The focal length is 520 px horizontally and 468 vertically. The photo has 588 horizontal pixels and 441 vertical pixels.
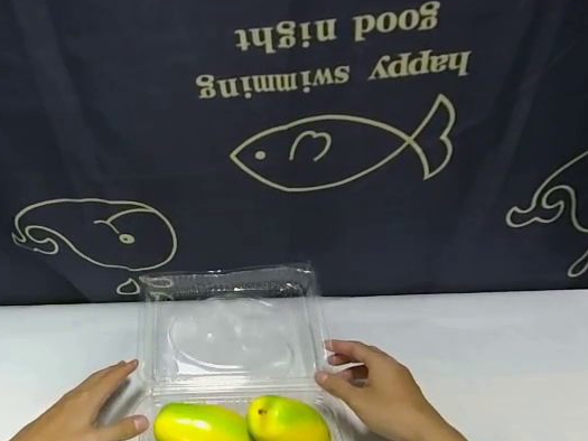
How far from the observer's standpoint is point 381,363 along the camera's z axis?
22.11 inches

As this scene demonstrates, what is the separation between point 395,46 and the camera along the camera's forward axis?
521 mm

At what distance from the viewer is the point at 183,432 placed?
518 mm

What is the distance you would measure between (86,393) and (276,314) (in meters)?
0.27

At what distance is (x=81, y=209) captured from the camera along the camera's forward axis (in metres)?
0.60

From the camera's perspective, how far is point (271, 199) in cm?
61.5

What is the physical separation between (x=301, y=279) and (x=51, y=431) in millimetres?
357

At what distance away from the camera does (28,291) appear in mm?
719

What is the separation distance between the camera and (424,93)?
0.56m

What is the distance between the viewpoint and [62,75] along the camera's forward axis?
1.557 feet

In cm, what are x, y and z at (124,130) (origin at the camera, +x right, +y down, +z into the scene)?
(-17.4, -10.5, 52.4)

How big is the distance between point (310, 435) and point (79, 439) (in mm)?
224

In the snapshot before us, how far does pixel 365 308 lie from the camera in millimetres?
787

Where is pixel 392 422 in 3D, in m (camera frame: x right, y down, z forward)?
(0.088, 0.208, 0.505)

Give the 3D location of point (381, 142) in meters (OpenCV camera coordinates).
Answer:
(0.087, -0.090, 0.590)
